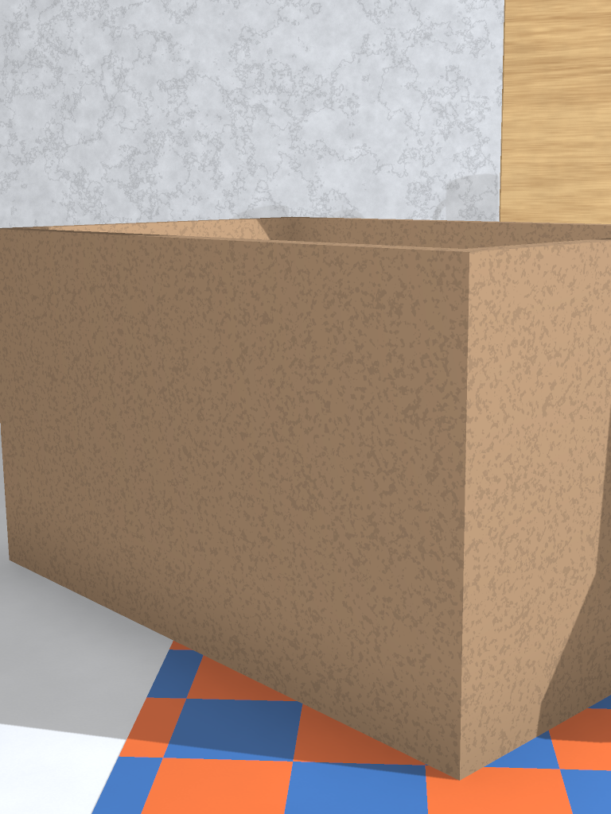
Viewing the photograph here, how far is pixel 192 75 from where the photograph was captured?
12.401ft

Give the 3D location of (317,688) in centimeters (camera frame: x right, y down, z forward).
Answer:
(0.5, 10.3, 40.7)

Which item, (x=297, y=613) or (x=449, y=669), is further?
(x=297, y=613)

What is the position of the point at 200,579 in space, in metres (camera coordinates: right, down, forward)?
(-0.043, 0.070, 0.453)

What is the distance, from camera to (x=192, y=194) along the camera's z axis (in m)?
3.862

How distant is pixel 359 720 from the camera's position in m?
0.393

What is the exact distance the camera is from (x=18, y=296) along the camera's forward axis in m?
0.530

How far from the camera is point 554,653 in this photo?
1.275 feet

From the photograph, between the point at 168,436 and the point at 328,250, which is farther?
the point at 168,436

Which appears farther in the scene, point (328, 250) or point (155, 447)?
point (155, 447)

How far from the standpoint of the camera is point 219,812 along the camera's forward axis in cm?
34.4

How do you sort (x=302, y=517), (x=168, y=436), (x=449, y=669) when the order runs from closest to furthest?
(x=449, y=669) < (x=302, y=517) < (x=168, y=436)

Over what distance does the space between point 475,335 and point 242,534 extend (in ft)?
0.456

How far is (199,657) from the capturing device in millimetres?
456

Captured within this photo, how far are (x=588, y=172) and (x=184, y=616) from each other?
4.943ft

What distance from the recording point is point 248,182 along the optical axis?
3.785 m

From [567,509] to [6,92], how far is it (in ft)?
13.155

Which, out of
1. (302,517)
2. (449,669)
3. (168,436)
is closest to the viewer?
(449,669)

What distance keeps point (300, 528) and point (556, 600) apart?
3.67 inches

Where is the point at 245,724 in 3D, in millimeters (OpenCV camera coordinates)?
(-22, 114, 399)

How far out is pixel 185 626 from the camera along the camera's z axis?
46.5cm

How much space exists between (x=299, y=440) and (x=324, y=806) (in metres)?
0.123

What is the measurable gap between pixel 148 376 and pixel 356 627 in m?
0.141
